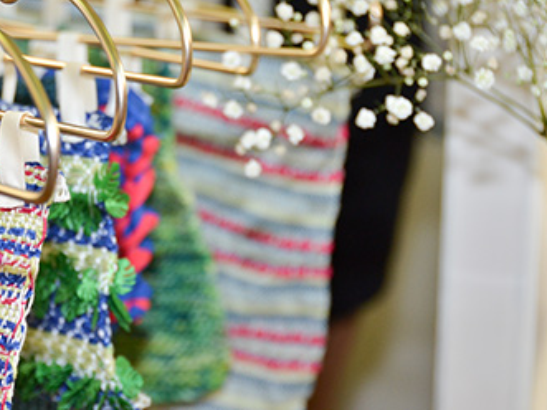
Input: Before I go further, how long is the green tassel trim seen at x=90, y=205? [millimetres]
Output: approximately 46 millimetres
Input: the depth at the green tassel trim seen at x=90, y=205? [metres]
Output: approximately 0.840 metres
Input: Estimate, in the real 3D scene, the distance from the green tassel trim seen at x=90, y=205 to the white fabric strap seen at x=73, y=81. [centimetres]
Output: approximately 7.8 centimetres
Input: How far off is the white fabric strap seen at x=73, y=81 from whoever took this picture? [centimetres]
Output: approximately 84.7 centimetres
